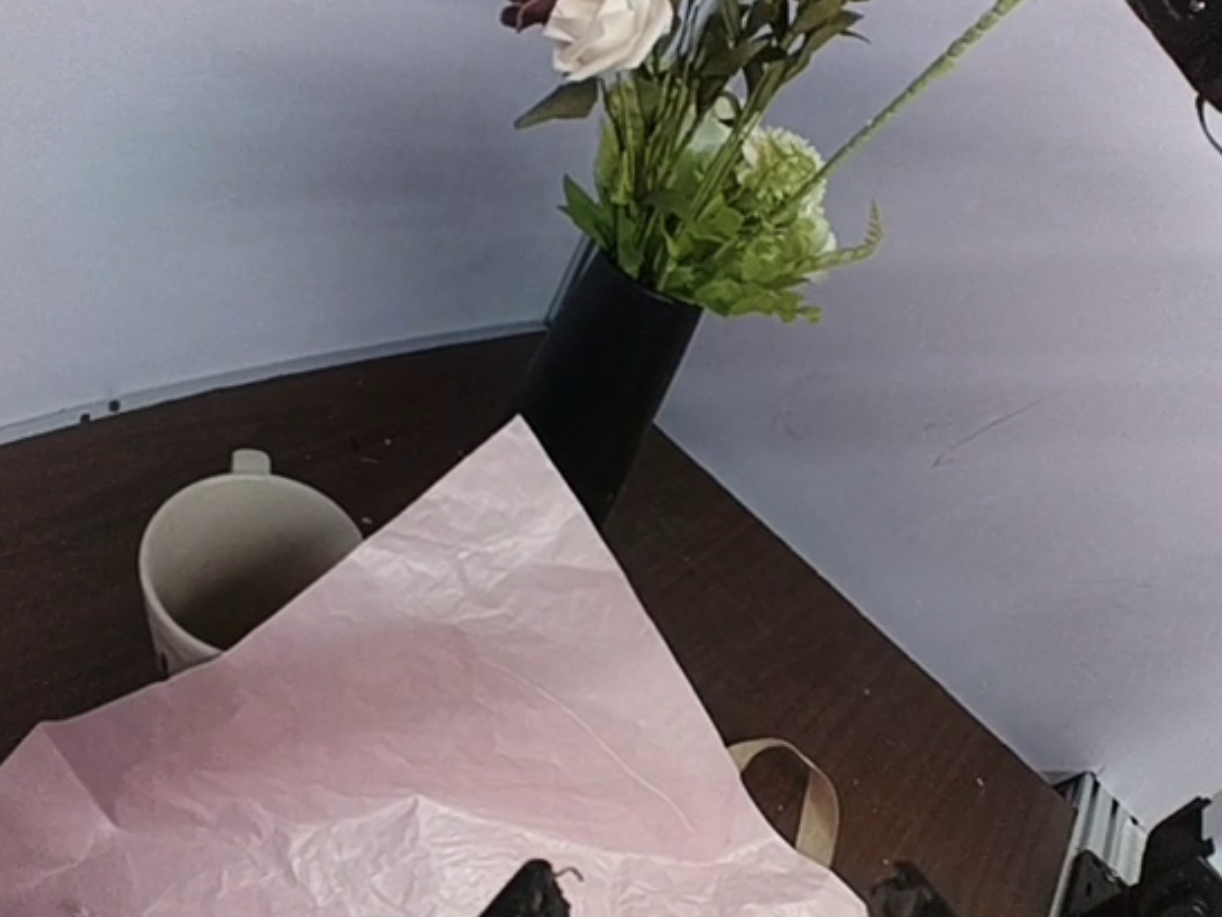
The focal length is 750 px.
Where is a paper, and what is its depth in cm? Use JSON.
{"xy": [285, 821], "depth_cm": 28.1}
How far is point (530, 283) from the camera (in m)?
0.734
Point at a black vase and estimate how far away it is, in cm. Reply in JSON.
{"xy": [595, 384], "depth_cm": 43.2}
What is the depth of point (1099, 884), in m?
0.514
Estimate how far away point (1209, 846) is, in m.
0.374
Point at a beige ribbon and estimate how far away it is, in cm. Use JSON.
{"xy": [819, 821], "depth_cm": 45.4}
